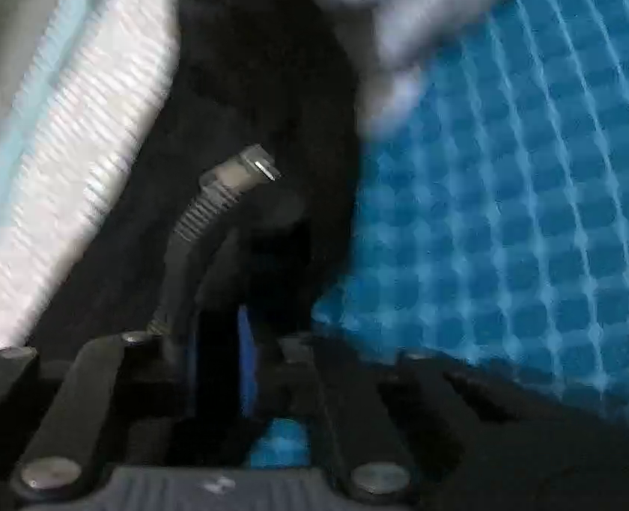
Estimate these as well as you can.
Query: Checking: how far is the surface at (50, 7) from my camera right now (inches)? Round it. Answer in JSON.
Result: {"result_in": 14}
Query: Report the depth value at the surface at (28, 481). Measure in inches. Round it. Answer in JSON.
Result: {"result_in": 2}
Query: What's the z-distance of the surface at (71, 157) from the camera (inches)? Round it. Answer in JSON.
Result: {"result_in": 11}
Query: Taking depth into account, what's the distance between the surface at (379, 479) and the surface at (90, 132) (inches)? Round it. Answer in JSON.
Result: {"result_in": 10}
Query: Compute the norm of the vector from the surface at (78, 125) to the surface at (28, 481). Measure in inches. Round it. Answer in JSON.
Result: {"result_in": 10}
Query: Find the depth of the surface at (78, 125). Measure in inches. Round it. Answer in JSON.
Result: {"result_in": 11}
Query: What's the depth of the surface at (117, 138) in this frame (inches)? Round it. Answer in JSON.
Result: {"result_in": 9}
